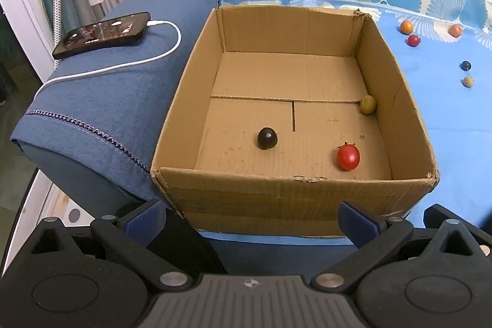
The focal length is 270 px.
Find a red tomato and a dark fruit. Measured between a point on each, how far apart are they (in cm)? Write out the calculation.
Red tomato: at (348, 157), depth ≈ 32.1 cm
Dark fruit: at (267, 138), depth ≈ 35.2 cm
Difference in the image plane ≈ 10.5 cm
Depth difference = 35.2 − 32.1 = 3.1 cm
Total distance = √(difference in the image plane² + depth difference²) = √(10.5² + 3.1²) = 10.9 cm
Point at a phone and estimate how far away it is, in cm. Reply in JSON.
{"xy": [102, 35], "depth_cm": 32.4}
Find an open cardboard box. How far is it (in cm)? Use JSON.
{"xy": [289, 188], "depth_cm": 23.0}
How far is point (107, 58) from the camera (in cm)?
30.5
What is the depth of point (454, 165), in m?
0.35
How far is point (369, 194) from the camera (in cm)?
22.6
